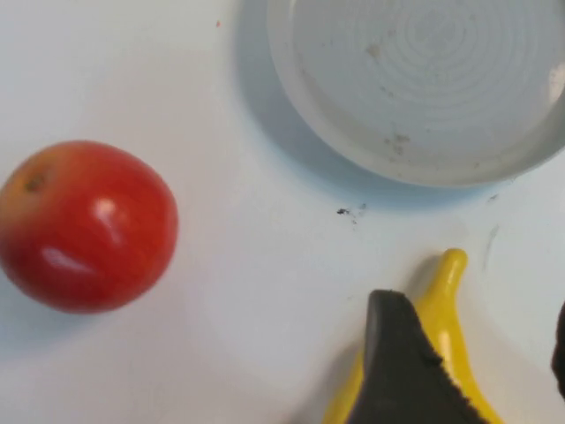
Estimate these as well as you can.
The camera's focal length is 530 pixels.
| measured depth of the spot at column 19, row 151 | 31.5 centimeters |
| the spot at column 534, row 384 range from camera | 27.5 centimeters |
| est. distance the spot at column 429, row 117 to the spot at column 33, row 274 | 21.6 centimeters |
